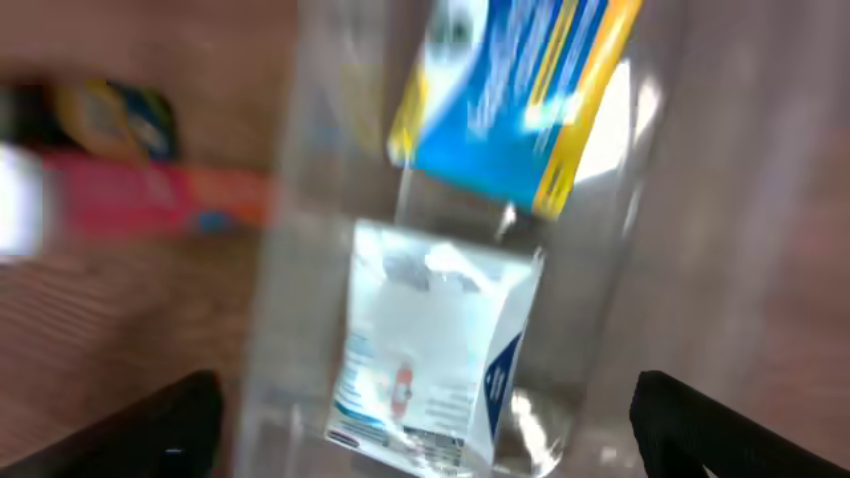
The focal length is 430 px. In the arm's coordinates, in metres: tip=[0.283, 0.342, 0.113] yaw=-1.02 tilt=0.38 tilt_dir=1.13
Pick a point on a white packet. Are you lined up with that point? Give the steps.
White packet: at (441, 292)
Where the gripper would land: (464, 302)
Gap right in the picture ≈ -0.010 m
Gap up in the picture ≈ 0.004 m
Picture right, in the arm's axes = (cos(yaw), sin(yaw)) = (cos(-1.02), sin(-1.02)) = (0.523, -0.852)
Picture up, in the arm's axes = (-sin(yaw), cos(yaw)) = (0.852, 0.523)
Move = gap right × picture right + gap up × picture up = -0.010 × (0.523, -0.852) + 0.004 × (0.852, 0.523) = (-0.002, 0.011) m
Target = tip + move = (0.283, 0.342) + (-0.002, 0.011) = (0.281, 0.353) m
Length of the move = √((-0.002)² + 0.011²) = 0.011 m
Lined up (within 0.02 m)? 0.011 < 0.02, so yes
